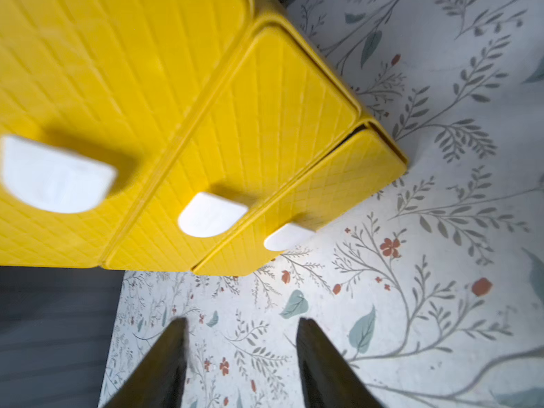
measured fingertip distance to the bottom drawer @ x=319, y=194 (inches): 3.9
